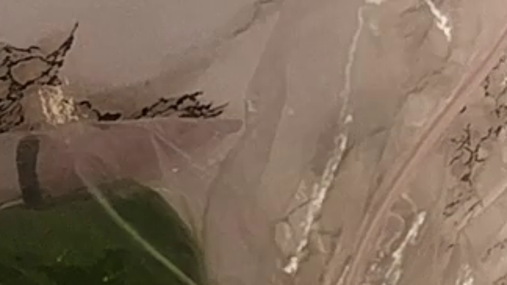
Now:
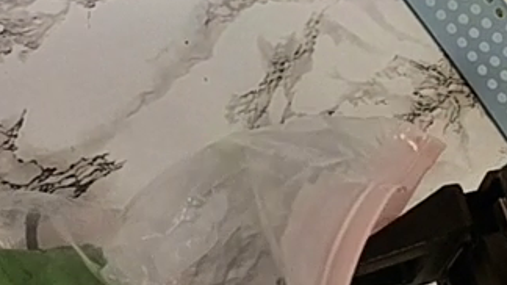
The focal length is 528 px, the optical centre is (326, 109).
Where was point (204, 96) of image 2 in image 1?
[345, 10]
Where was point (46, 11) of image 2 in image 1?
out of view
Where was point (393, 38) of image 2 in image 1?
out of view
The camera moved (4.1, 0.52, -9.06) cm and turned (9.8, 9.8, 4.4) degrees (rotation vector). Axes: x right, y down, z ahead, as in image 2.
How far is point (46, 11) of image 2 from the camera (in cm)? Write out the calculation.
In image 1: out of view, so can't triangulate
Depth ≈ 27.0 cm
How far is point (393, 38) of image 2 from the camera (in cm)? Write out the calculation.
In image 1: out of view, so can't triangulate
Depth ≈ 43.2 cm
